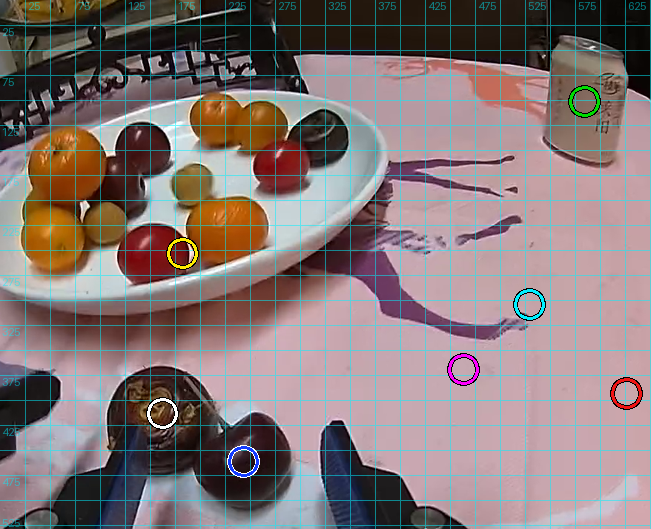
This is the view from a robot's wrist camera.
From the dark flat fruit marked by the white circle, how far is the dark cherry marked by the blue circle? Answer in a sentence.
The actual distance between the dark flat fruit marked by the white circle and the dark cherry marked by the blue circle is close to 3.8 centimeters.
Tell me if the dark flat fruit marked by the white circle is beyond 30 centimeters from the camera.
no
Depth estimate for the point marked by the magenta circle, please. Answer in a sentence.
Seen from the camera, the point marked by the magenta circle lies at a depth of 17.2 centimeters.
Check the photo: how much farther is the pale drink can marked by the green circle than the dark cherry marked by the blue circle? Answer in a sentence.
The depth of the pale drink can marked by the green circle exceeds that of the dark cherry marked by the blue circle by 16.0 centimeters.
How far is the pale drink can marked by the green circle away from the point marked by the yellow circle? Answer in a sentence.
Taking depth into account, the pale drink can marked by the green circle and the point marked by the yellow circle are 29.6 centimeters apart.
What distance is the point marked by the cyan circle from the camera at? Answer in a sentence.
The distance between the lens and the point marked by the cyan circle is 19.6 centimeters.
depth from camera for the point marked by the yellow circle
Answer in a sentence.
Looking through the camera, the point marked by the yellow circle is about 19.6 centimeters away.
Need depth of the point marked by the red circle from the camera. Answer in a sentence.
In camera coordinates, the point marked by the red circle has a depth of 15.4 centimeters.
